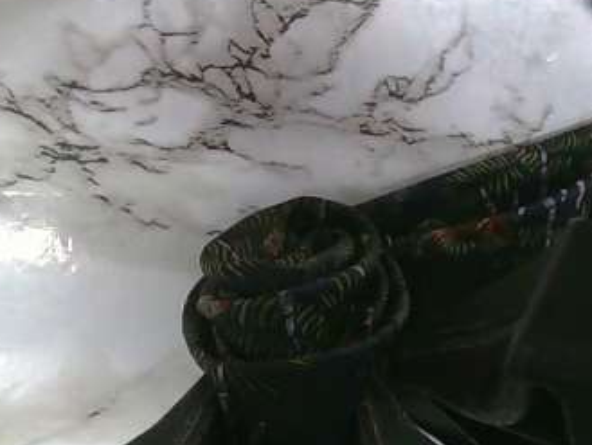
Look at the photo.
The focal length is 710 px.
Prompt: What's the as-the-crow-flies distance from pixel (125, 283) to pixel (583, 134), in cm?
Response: 12.5 centimeters

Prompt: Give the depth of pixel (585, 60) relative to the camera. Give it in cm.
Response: 18.6 centimeters

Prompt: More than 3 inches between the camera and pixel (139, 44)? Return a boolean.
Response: true

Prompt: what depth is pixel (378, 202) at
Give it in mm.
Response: 180 millimeters

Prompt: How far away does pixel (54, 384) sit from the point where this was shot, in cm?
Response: 18.6 centimeters

